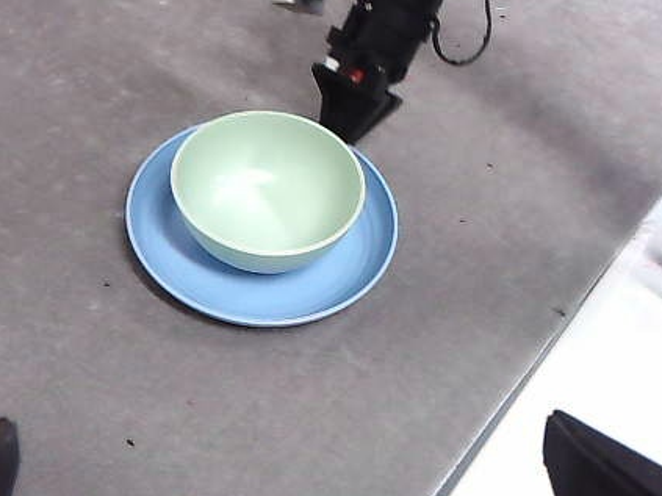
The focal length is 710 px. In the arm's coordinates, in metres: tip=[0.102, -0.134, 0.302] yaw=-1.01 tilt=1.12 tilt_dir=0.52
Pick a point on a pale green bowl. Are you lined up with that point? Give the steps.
Pale green bowl: at (266, 185)
Where the gripper would land if lowered vertically: below the image
Gap right in the image ≈ 0.004 m
Gap up in the image ≈ 0.367 m
Image right, in the arm's axes = (cos(yaw), sin(yaw)) = (cos(-1.01), sin(-1.01)) = (0.532, -0.847)
Image up, in the arm's axes = (-sin(yaw), cos(yaw)) = (0.847, 0.532)
Move = gap right · image right + gap up · image up = 0.004 · (0.532, -0.847) + 0.367 · (0.847, 0.532) = (0.313, 0.192) m
Goal = tip + move = (0.102, -0.134) + (0.313, 0.192) = (0.415, 0.058) m
Length of the move = √(0.313² + 0.192²) = 0.367 m
Lined up (within 0.02 m)? 0.367 ≥ 0.02, so no
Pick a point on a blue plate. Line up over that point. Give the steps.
Blue plate: at (312, 293)
Where the gripper would land if lowered vertically: below the image
Gap right in the image ≈ 0.038 m
Gap up in the image ≈ 0.270 m
Image right, in the arm's axes = (cos(yaw), sin(yaw)) = (cos(-1.01), sin(-1.01)) = (0.532, -0.847)
Image up, in the arm's axes = (-sin(yaw), cos(yaw)) = (0.847, 0.532)
Move = gap right · image right + gap up · image up = 0.038 · (0.532, -0.847) + 0.270 · (0.847, 0.532) = (0.249, 0.111) m
Goal = tip + move = (0.102, -0.134) + (0.249, 0.111) = (0.351, -0.023) m
Length of the move = √(0.249² + 0.111²) = 0.273 m
Already lined up (within 0.02 m)? 0.273 ≥ 0.02, so no
